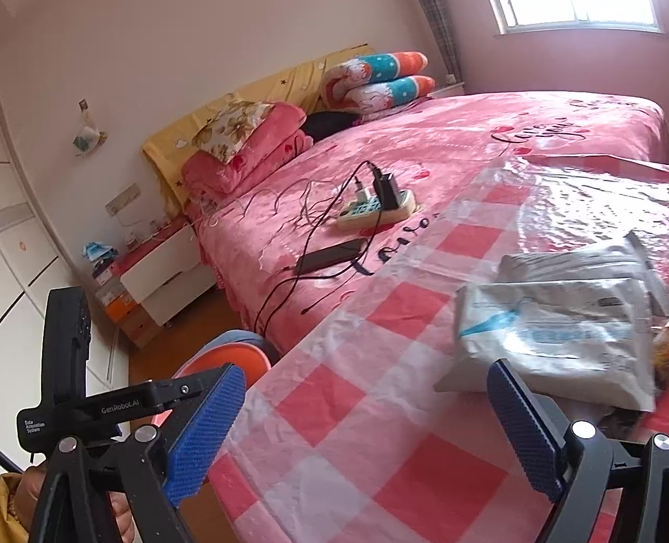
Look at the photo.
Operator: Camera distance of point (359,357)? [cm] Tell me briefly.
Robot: Its depth is about 24.8 centimeters.
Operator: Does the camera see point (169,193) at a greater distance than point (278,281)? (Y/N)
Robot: Y.
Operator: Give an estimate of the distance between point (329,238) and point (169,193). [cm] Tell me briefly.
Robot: 158.6 centimeters or so.
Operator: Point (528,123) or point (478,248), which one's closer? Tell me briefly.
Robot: Going with point (478,248).
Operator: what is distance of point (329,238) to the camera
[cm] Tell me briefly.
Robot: Approximately 69.6 centimeters.
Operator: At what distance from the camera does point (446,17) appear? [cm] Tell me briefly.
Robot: Somewhere near 209.1 centimeters.
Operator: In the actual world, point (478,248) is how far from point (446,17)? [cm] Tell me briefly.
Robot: It comes to 302.4 centimeters.
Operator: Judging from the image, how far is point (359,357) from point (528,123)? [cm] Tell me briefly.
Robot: Straight line: 101.5 centimeters.
